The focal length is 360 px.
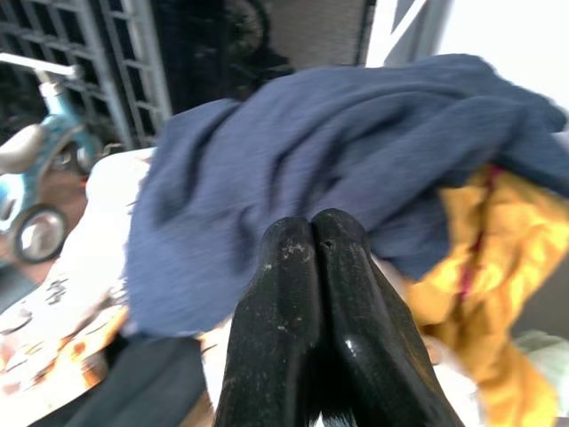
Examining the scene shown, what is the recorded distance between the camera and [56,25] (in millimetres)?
1054

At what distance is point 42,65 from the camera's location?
1.014 m

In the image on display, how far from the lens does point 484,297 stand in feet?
0.671

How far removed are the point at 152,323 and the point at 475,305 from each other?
17.4 centimetres

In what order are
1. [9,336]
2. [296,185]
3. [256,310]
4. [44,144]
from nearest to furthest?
[256,310] → [296,185] → [9,336] → [44,144]

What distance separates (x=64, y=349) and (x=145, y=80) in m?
1.015

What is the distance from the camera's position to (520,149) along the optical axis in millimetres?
190

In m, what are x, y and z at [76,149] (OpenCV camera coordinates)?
(-0.674, -0.194, 1.144)

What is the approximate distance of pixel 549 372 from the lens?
241 mm

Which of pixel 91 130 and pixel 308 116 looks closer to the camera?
pixel 308 116

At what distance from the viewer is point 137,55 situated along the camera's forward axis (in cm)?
102.0

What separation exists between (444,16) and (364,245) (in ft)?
2.373

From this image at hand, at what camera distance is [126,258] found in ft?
0.605

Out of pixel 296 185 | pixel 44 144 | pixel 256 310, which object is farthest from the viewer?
pixel 44 144

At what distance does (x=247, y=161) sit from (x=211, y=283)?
0.058m

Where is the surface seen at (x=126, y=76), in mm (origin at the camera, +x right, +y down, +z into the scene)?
(-478, -394, 1067)

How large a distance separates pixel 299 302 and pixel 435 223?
0.410ft

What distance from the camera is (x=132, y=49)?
1.019m

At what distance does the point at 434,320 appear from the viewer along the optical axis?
0.194 meters

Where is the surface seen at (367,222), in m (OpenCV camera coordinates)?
(0.033, 0.005, 0.149)

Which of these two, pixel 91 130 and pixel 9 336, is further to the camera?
pixel 91 130

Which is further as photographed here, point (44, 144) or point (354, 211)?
point (44, 144)

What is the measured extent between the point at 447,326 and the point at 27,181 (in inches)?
45.95
